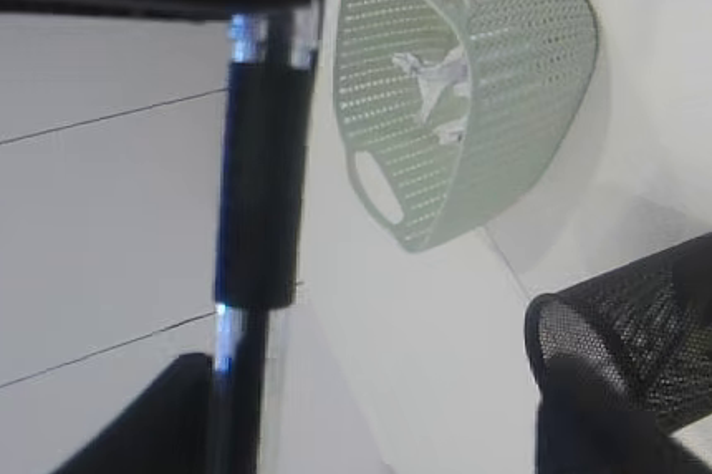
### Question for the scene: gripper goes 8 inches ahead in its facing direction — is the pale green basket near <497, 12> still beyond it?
yes

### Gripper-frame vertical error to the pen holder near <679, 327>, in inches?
4.3 inches down

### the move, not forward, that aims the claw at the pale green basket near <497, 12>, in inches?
2.5 inches right; 0.5 inches up

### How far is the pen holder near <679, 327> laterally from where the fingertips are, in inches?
5.3 inches right

